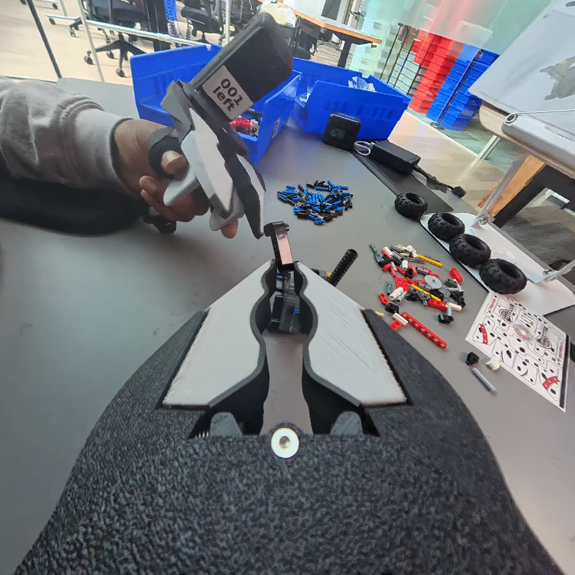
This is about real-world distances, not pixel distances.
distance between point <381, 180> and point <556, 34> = 10 inches
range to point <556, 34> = 12 inches
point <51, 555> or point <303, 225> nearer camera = Point <51, 555>
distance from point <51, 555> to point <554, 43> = 22 inches
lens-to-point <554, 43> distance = 12 inches
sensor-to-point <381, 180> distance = 20 inches
